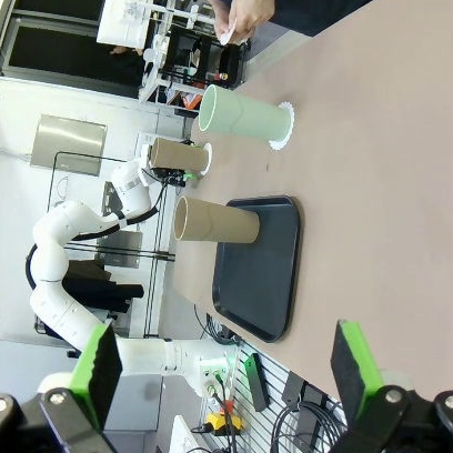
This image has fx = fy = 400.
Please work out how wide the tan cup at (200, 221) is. 7.1 cm
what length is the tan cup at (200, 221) 17.0 cm
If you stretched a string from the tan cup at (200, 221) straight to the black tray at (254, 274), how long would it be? 15.9 cm
